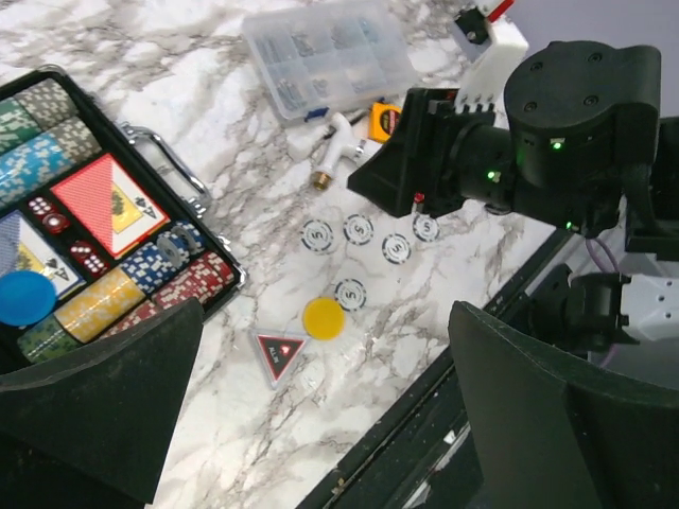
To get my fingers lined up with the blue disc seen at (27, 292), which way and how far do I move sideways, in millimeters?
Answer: 278 mm to the left
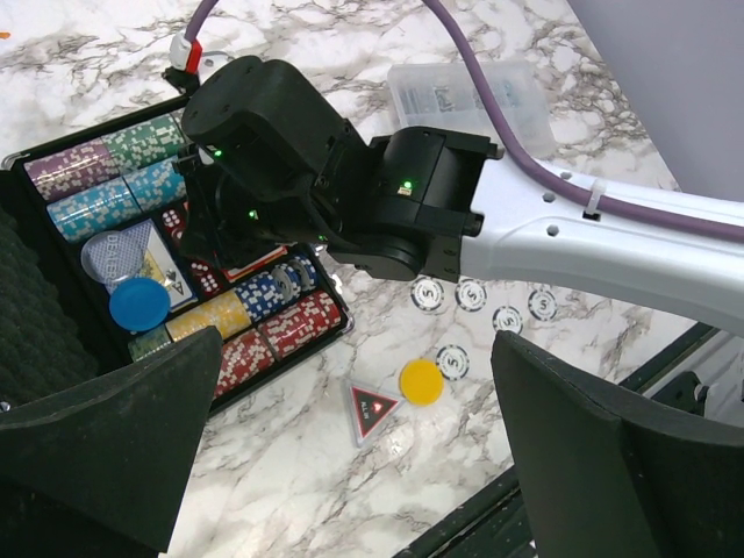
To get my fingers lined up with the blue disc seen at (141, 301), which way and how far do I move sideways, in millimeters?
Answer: 206 mm to the left
